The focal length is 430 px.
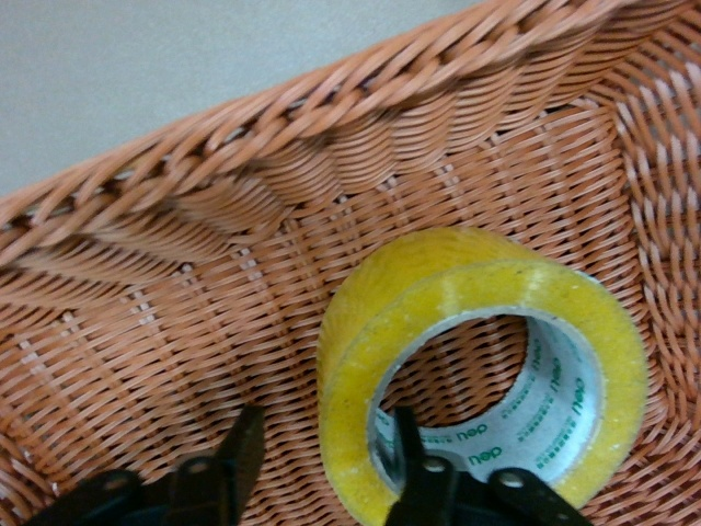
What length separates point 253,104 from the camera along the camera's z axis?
3.89 inches

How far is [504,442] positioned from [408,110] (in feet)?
0.462

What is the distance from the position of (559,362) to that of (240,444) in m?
0.121

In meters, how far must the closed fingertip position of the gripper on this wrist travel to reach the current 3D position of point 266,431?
0.035

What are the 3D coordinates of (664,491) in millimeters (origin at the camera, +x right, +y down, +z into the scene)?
(146, 105, 198)

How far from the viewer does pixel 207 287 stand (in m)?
0.165

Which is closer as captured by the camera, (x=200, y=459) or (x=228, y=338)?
(x=200, y=459)

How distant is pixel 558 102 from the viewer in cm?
15.9

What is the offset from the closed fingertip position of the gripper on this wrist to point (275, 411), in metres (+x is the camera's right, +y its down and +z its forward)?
(-0.023, 0.000, 0.018)

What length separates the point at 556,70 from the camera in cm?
13.1

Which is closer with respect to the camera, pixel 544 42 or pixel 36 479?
pixel 544 42

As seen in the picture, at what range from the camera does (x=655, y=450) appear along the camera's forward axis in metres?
0.206

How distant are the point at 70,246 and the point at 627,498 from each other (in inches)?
10.02

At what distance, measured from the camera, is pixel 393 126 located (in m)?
0.123

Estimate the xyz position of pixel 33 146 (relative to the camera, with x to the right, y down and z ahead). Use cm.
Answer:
(-11.4, -4.3, 14.9)

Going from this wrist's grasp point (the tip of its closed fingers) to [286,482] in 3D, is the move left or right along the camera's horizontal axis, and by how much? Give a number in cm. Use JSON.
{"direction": "left", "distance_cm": 2.0}

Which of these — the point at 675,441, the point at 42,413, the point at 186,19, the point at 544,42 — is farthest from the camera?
the point at 675,441

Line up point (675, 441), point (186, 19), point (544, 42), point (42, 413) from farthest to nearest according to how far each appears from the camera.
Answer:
point (675, 441)
point (42, 413)
point (186, 19)
point (544, 42)

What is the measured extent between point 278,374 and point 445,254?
0.089m

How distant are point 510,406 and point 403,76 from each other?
0.149 m

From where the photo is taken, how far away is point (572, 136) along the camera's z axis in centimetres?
16.7

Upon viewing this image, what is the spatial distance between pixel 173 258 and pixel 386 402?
0.354 feet

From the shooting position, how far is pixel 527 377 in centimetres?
18.6

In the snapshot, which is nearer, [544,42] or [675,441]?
[544,42]

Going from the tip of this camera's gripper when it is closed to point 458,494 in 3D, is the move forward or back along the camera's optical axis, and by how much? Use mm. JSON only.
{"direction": "back", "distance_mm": 55}

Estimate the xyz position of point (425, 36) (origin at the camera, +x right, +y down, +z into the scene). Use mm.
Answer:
(17, -55, 100)

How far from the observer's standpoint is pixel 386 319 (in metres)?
0.122
